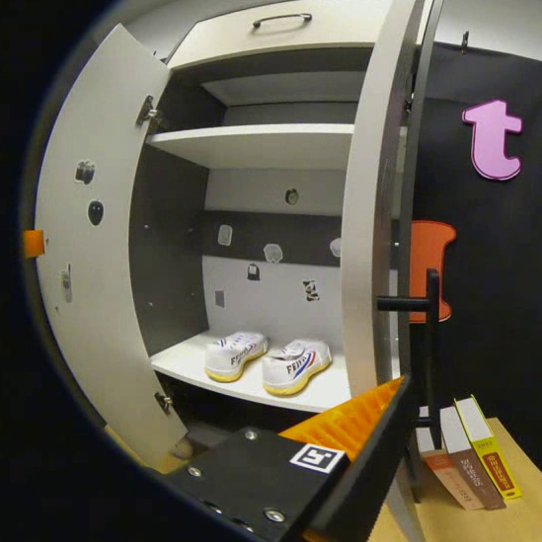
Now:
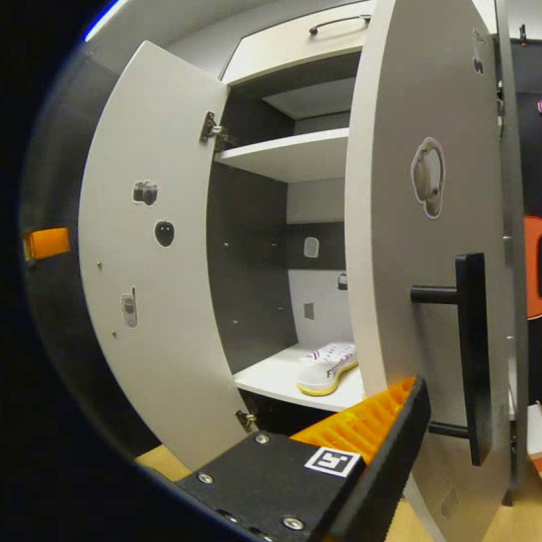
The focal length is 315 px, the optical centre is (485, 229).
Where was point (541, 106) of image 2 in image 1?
[465, 115]
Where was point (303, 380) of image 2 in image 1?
[210, 366]
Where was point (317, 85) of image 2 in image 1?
[255, 76]
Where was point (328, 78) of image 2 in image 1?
[266, 71]
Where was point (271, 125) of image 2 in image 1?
[203, 111]
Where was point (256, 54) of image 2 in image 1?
[203, 41]
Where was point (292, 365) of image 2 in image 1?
[200, 351]
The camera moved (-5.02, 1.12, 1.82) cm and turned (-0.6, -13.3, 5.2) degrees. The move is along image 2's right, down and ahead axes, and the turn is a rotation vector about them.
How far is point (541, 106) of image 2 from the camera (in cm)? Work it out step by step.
Match in image 1: (465, 115)
Lens distortion: too large to triangulate
Depth ≈ 74.2 cm
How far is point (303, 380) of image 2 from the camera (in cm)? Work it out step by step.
Match in image 1: (210, 366)
Lens distortion: too large to triangulate
Depth ≈ 40.8 cm
